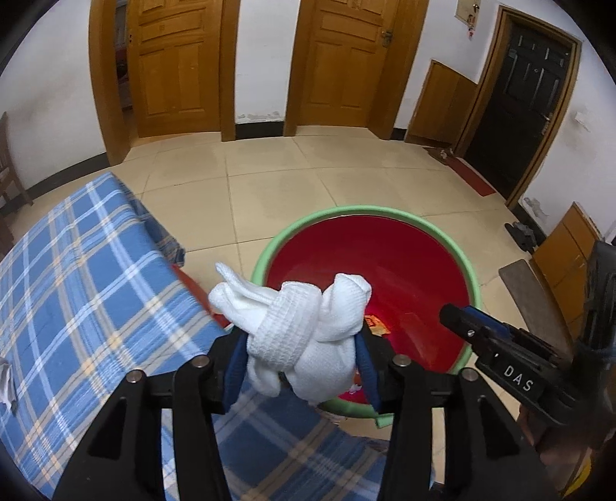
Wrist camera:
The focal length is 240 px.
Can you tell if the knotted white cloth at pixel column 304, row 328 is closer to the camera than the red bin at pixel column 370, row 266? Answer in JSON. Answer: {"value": true}
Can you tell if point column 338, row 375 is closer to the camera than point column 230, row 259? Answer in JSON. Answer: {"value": true}
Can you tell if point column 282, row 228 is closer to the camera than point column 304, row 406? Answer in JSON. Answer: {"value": false}
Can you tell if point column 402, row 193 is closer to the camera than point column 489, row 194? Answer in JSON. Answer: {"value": true}
